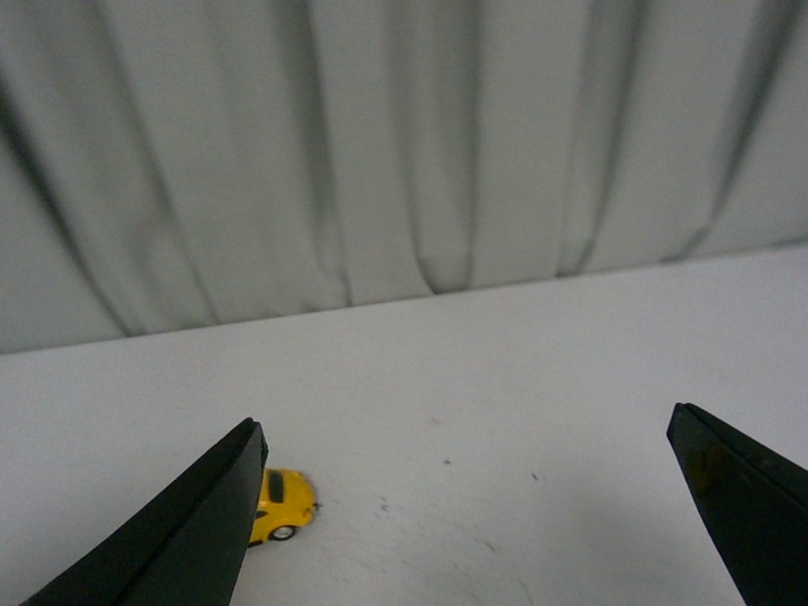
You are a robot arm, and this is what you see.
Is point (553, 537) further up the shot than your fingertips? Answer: no
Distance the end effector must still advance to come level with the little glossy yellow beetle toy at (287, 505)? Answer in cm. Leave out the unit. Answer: 14
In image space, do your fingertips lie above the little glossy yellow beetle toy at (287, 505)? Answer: yes
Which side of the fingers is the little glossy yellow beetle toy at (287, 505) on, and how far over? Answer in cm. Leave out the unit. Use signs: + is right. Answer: -9
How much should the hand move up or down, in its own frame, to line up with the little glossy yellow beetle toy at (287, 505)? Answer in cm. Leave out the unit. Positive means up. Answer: -21
